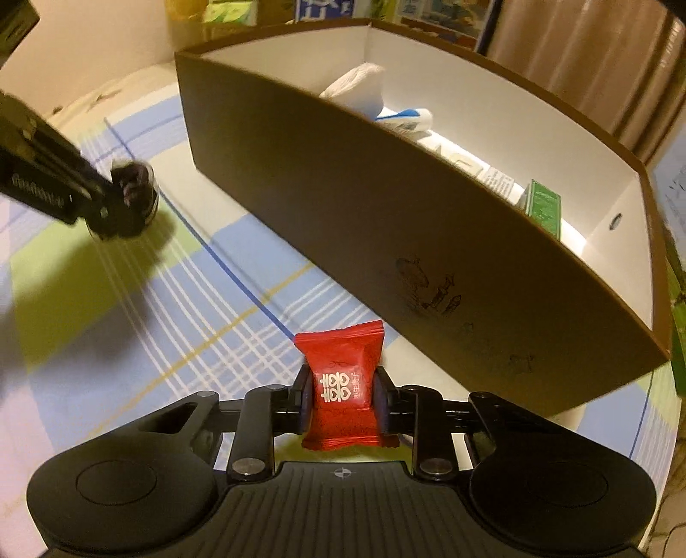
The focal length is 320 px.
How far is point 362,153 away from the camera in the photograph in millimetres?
123

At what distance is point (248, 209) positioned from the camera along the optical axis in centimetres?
23.3

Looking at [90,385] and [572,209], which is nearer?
[90,385]

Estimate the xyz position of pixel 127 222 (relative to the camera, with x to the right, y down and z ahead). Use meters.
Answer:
(-0.137, -0.047, 0.167)

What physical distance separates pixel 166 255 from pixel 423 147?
7.47 inches

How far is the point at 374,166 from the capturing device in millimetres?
124

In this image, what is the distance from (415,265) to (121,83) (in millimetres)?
1683

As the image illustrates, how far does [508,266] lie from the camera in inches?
4.28

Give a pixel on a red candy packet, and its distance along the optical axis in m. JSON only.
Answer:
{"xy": [343, 386], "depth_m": 0.128}

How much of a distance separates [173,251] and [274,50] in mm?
204

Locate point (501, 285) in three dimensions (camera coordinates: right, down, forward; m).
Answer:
(0.063, -0.005, 0.117)

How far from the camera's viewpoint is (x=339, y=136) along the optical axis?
125 millimetres

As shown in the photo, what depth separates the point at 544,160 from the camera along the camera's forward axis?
0.259 metres

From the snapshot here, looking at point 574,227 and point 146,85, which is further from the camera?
point 146,85

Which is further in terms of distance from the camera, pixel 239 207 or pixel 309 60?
pixel 309 60

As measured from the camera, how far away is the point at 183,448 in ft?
0.192

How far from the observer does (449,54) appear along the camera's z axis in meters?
0.250

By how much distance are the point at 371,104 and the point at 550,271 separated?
9.75 inches
